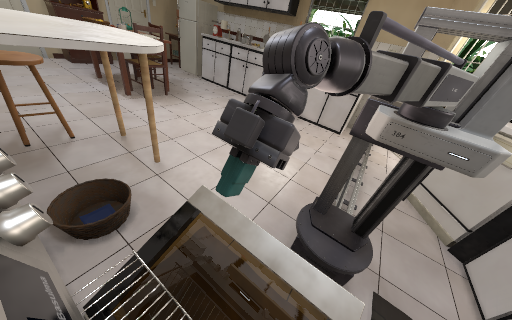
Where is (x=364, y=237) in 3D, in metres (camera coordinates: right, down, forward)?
(0.616, 0.440, 1.021)

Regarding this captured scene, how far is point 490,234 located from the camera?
120.8cm

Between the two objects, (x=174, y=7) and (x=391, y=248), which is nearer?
(x=391, y=248)

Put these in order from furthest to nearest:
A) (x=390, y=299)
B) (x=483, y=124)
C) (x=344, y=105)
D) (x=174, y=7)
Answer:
1. (x=174, y=7)
2. (x=344, y=105)
3. (x=390, y=299)
4. (x=483, y=124)

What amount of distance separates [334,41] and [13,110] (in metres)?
2.178

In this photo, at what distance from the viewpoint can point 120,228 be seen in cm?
105.9

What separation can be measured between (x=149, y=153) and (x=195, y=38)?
11.264ft

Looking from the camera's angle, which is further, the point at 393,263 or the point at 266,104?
the point at 393,263

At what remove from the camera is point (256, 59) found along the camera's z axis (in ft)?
10.994

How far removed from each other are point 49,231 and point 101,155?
2.375ft

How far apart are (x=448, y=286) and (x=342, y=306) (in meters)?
1.212

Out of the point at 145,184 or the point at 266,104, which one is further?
the point at 145,184

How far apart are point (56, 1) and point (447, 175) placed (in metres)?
6.042

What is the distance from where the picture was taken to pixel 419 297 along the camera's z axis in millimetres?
1071

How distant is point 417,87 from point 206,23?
4.787m

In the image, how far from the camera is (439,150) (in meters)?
0.545

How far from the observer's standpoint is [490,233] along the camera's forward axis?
47.55 inches

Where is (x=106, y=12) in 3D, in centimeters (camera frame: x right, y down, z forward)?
(-306.2, -302.1, 368.1)

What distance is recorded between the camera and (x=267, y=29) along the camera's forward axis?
3.610m

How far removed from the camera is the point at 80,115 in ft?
6.458

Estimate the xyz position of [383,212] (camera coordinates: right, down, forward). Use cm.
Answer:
(64.6, 26.6, 91.0)

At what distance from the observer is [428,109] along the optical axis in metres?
0.548

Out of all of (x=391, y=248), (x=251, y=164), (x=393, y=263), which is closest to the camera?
(x=251, y=164)
